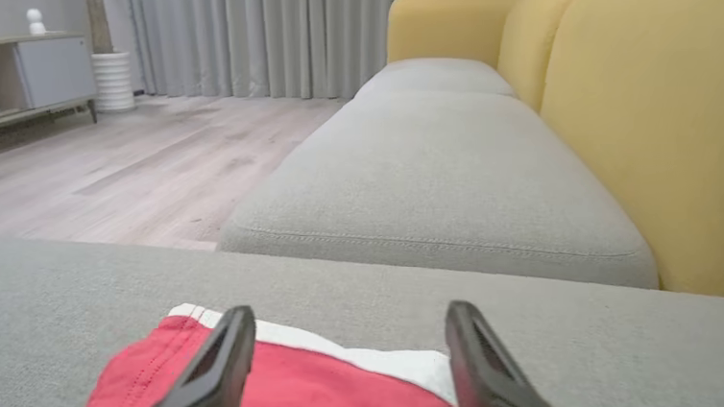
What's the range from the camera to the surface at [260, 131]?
270 centimetres

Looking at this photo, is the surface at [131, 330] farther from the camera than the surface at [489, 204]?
No

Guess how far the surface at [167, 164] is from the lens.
207 centimetres

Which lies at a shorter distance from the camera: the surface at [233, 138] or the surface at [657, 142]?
The surface at [657, 142]

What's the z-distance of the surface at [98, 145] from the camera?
240 centimetres

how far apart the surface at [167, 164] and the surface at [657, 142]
187 centimetres

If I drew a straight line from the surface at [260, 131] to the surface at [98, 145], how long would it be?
82 centimetres

